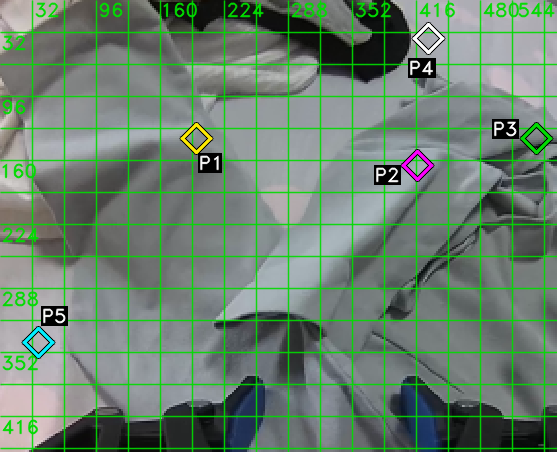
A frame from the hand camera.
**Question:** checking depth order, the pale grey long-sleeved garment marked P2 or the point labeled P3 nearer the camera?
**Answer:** The pale grey long-sleeved garment marked P2 is in front.

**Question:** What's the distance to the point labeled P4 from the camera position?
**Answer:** 0.43 metres from the camera.

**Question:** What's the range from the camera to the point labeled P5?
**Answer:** The depth is 0.17 metres.

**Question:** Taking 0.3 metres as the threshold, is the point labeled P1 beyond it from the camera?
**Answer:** No.

